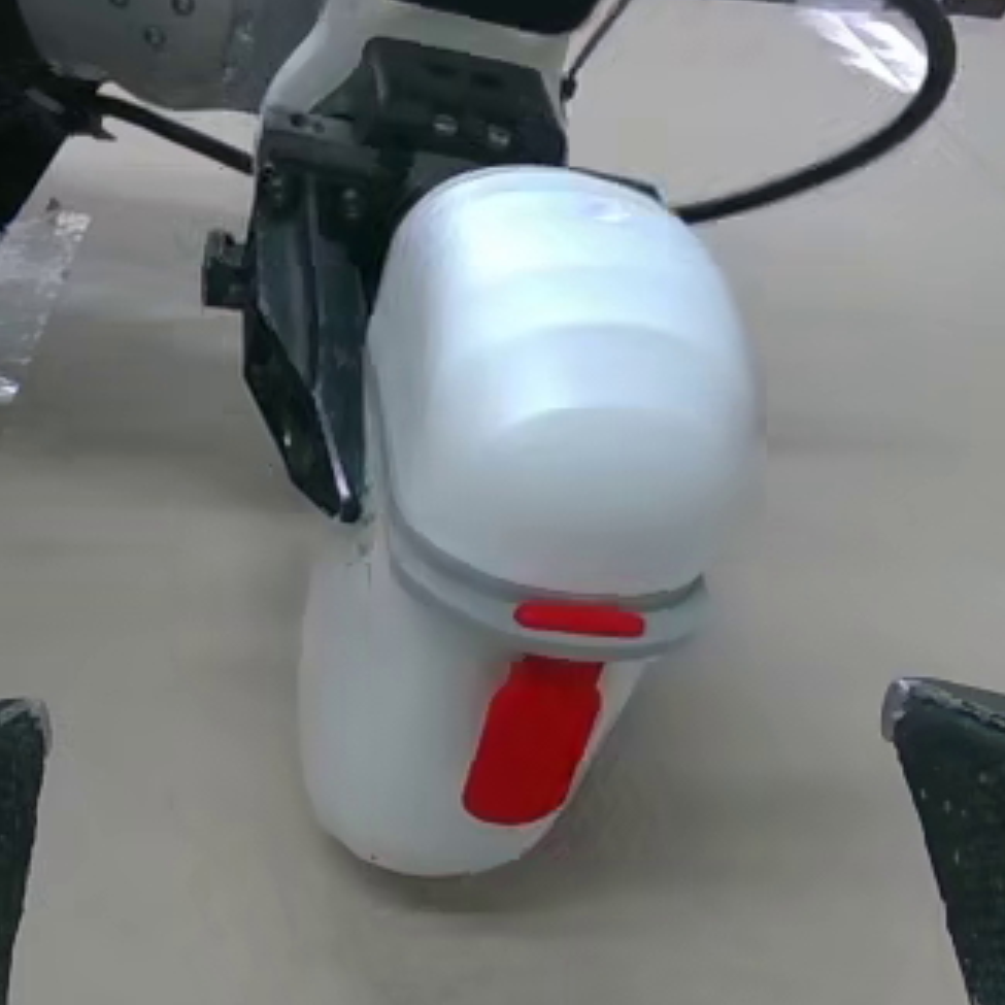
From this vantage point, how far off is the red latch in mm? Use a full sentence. From the viewpoint of this photo, the red latch is 161 millimeters away.
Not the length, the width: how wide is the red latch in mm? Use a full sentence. Width-wise, the red latch comes in at 14 millimeters.
